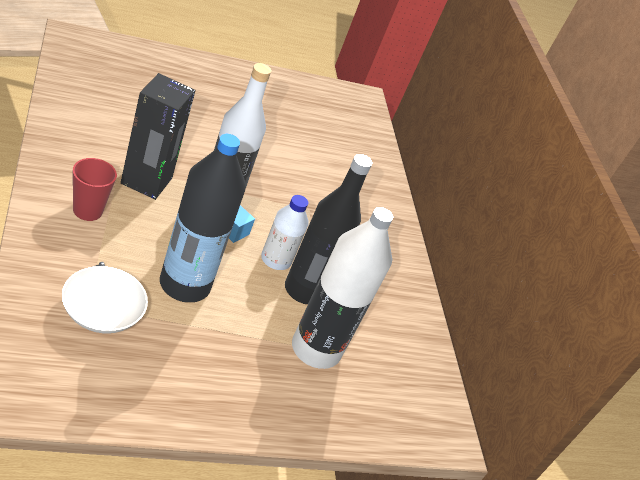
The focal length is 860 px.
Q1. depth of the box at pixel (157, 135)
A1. 1.48m.

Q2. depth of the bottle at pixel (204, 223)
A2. 1.30m.

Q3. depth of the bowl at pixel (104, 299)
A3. 1.37m.

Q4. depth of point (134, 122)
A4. 1.48m.

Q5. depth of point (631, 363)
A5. 1.18m.

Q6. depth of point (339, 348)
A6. 1.38m.

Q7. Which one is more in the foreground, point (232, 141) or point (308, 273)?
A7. Point (232, 141).

